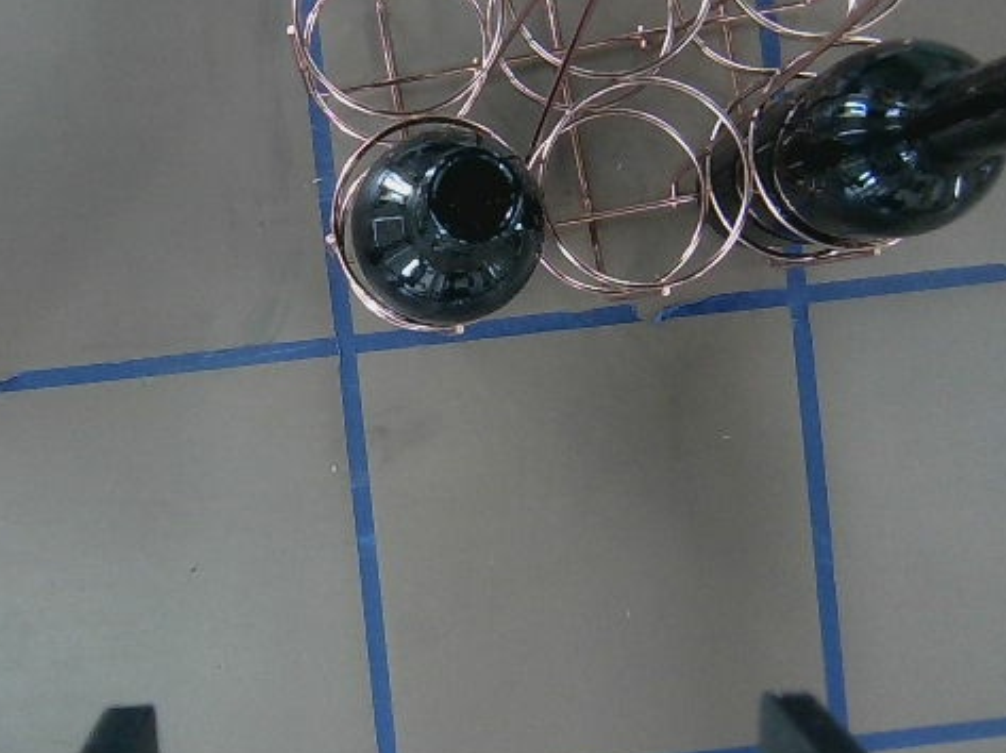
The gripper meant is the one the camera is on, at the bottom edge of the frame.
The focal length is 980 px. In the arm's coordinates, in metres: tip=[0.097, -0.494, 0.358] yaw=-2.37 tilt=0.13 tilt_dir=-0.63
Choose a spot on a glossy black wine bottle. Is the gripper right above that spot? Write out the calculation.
Glossy black wine bottle: at (892, 143)
Spot straight below the gripper: (421, 492)
Gap right in the image ≈ 0.163 m
Gap up in the image ≈ 0.136 m
Image right, in the arm's axes = (cos(yaw), sin(yaw)) = (cos(-2.37), sin(-2.37)) = (-0.717, -0.697)
Image up, in the arm's axes = (-sin(yaw), cos(yaw)) = (0.697, -0.717)
Move = gap right × image right + gap up × image up = 0.163 × (-0.717, -0.697) + 0.136 × (0.697, -0.717) = (-0.022, -0.211) m
Goal = tip + move = (0.097, -0.494) + (-0.022, -0.211) = (0.075, -0.705) m
Distance to move = √((-0.022)² + (-0.211)²) = 0.212 m
Lined up (within 0.02 m)? 0.212 ≥ 0.02, so no
